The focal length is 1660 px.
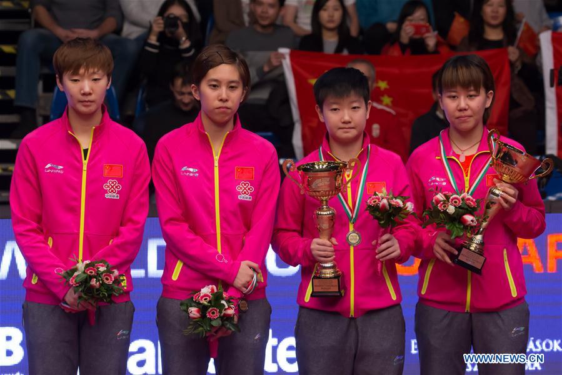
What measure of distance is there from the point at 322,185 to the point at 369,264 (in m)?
0.49

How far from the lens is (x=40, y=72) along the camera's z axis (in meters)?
16.2

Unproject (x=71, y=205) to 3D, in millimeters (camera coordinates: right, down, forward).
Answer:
(-996, 85, 7918)

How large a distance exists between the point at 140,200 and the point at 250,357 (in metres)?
0.96

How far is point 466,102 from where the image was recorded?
27.3 ft

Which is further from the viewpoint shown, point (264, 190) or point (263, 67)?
point (263, 67)

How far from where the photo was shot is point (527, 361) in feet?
33.4

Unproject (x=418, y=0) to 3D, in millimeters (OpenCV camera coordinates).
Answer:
(1318, -1788, 15945)

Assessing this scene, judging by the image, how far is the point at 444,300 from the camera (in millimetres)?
8172

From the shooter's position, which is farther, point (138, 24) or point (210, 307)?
point (138, 24)

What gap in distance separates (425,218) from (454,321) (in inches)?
22.2

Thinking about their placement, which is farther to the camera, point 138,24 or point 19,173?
point 138,24

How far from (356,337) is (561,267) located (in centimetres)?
286

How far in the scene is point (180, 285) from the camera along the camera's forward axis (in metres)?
7.87

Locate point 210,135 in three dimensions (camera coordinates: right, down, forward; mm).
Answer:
(-348, -256, 8266)

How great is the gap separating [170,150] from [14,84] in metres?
9.78

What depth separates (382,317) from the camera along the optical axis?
7.91 metres

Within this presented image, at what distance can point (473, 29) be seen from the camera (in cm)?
1586

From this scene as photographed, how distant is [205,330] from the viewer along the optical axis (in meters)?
7.42

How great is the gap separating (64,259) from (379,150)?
1.68 meters

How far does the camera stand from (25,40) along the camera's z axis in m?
15.7
